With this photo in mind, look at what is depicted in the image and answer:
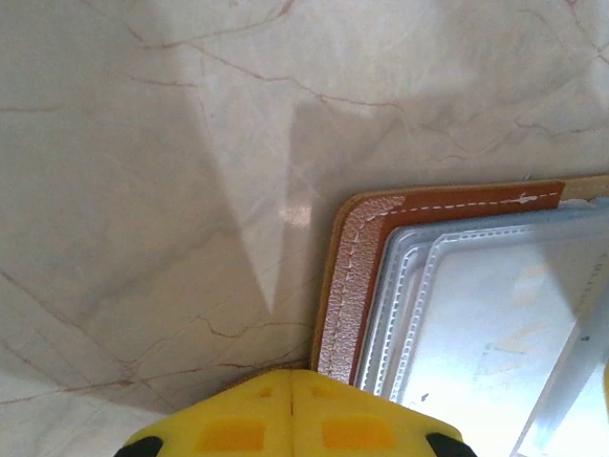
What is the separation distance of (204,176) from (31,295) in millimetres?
33

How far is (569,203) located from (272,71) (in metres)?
0.08

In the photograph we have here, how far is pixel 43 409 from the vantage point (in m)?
0.07

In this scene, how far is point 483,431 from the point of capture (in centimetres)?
12.4

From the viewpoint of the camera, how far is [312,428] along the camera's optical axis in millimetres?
65

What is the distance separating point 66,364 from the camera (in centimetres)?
7.0

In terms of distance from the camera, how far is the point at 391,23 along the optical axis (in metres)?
0.07

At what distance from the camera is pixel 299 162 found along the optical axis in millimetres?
70

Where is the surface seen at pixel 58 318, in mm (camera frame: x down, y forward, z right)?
(15, 65, -40)

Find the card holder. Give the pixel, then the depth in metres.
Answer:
[349,287], 0.082 metres

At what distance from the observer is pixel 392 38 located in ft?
0.22

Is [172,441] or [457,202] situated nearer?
[172,441]

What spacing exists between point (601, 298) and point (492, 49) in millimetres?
80

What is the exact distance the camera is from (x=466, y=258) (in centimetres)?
8.6

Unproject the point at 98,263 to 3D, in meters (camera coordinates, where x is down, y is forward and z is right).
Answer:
(0.006, 0.064, -0.033)

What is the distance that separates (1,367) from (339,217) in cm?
6.2

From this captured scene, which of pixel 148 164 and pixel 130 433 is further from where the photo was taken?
pixel 130 433
